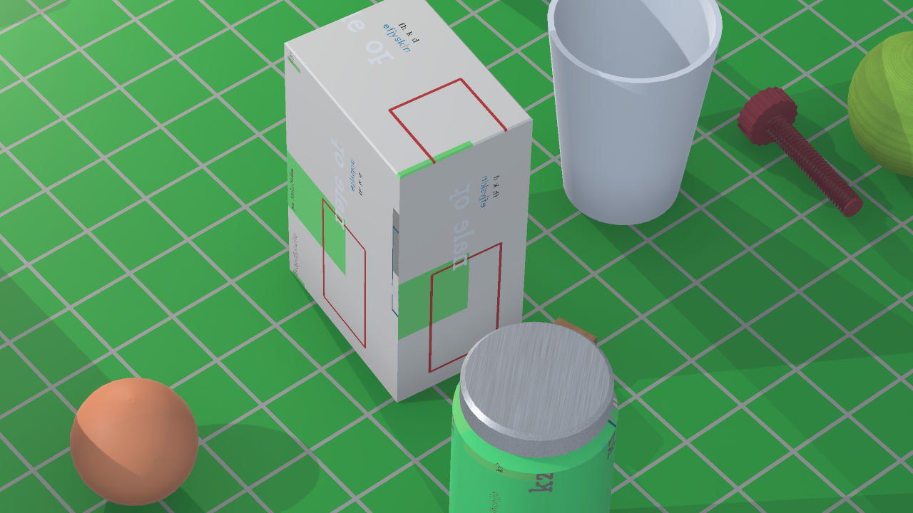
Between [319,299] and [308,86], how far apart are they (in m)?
0.14

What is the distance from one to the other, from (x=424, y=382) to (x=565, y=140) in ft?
0.46

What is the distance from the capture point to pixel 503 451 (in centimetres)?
135.4

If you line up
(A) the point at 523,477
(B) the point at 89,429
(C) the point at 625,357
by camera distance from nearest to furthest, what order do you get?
(A) the point at 523,477
(B) the point at 89,429
(C) the point at 625,357

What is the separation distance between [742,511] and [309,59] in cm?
27.9

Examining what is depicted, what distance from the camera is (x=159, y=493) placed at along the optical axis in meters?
1.46

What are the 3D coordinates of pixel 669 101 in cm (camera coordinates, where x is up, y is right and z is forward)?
(7.1, 9.8, 153.0)

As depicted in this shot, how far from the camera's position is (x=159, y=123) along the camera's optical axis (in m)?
1.64

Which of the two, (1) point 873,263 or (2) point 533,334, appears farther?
(1) point 873,263

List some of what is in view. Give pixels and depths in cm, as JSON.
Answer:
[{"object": "bolt", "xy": [777, 127], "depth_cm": 162.3}, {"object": "cup", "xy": [628, 117], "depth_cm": 153.4}]

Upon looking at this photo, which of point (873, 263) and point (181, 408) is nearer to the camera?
point (181, 408)

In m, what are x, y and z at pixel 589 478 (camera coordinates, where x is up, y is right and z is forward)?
(-0.091, 0.055, 1.368)

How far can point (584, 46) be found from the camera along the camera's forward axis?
1588mm

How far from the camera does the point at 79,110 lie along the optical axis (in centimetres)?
164.6

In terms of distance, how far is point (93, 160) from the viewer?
5.328 ft

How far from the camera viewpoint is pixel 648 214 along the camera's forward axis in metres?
1.60

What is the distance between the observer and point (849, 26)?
169.8 centimetres

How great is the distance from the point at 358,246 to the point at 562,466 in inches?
7.23
